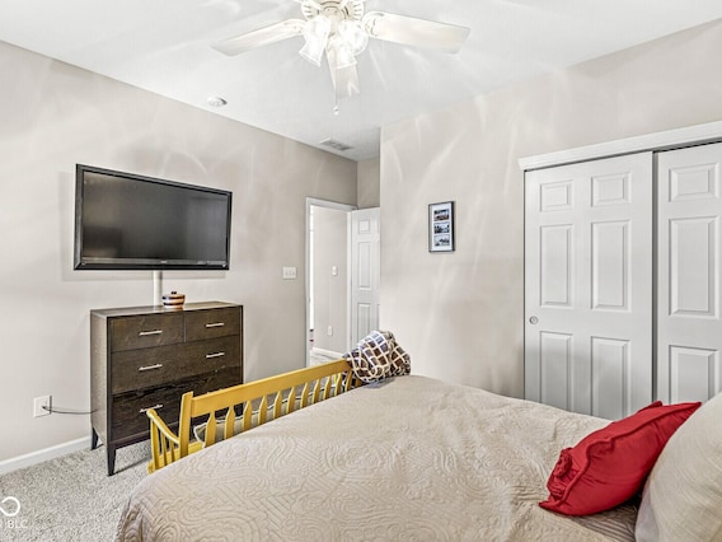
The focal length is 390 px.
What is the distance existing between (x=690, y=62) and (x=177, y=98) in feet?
11.5

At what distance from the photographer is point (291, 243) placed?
163 inches

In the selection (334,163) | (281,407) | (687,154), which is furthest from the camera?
(334,163)

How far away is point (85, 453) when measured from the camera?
2.61 m

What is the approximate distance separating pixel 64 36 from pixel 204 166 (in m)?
1.26

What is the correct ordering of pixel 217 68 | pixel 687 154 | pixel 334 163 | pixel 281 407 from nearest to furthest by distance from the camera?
pixel 281 407, pixel 687 154, pixel 217 68, pixel 334 163

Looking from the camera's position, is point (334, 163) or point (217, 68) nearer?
point (217, 68)

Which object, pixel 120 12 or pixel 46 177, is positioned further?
pixel 46 177

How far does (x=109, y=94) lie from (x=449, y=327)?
10.3 feet

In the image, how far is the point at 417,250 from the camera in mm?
3566

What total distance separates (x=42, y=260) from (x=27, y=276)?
0.43 feet

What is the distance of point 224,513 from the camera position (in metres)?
1.01

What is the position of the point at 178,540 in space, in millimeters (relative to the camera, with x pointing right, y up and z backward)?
(-455, -671, -971)

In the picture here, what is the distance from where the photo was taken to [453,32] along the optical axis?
5.50 feet

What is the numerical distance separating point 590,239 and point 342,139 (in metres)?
2.59

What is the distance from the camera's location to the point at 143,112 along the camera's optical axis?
2.99 meters

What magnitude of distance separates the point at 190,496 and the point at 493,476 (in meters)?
0.90

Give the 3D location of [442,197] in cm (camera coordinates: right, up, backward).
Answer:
(71, 63, -338)

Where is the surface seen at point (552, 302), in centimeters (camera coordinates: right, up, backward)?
(135, -22, -274)

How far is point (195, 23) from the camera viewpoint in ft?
7.10

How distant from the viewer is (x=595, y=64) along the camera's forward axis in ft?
8.47

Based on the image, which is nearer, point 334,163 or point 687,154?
point 687,154

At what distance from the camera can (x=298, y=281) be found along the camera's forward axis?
422cm
